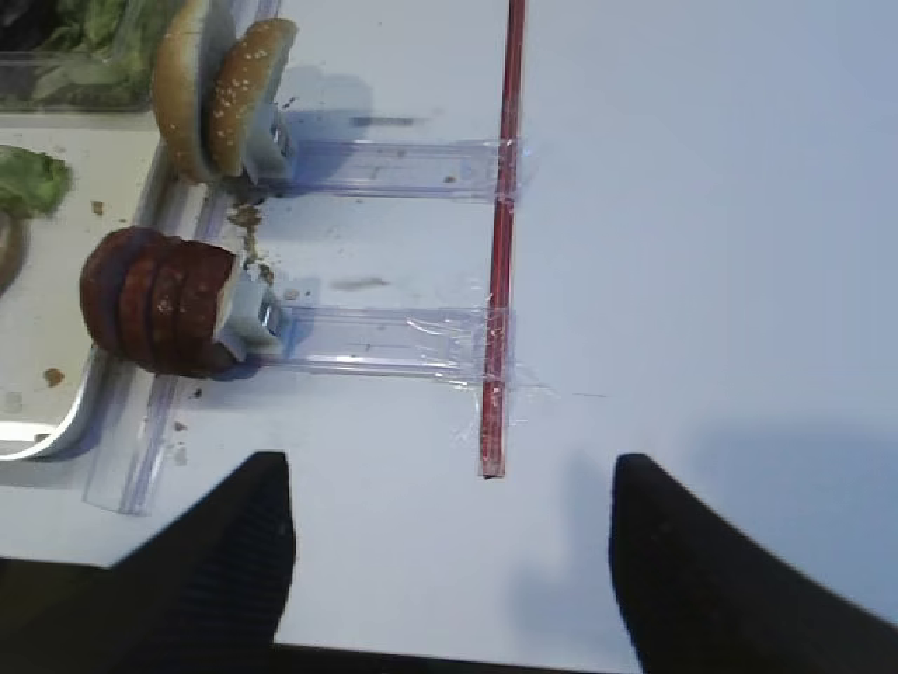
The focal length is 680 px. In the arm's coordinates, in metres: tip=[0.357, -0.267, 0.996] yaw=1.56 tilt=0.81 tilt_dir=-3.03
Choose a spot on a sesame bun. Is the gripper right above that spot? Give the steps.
Sesame bun: at (194, 45)
Where the gripper would land: (506, 576)
Gap right in the picture ≈ -0.128 m
Gap up in the picture ≈ 0.219 m
Picture right, in the arm's axes = (cos(yaw), sin(yaw)) = (cos(1.56), sin(1.56)) = (0.011, 1.000)
Picture up, in the arm's axes = (-sin(yaw), cos(yaw)) = (-1.000, 0.011)
Move = gap right × picture right + gap up × picture up = -0.128 × (0.011, 1.000) + 0.219 × (-1.000, 0.011) = (-0.220, -0.126) m
Target = tip + move = (0.357, -0.267) + (-0.220, -0.126) = (0.137, -0.393) m
Length of the move = √((-0.220)² + (-0.126)²) = 0.254 m
Lined up (within 0.02 m)? 0.254 ≥ 0.02, so no
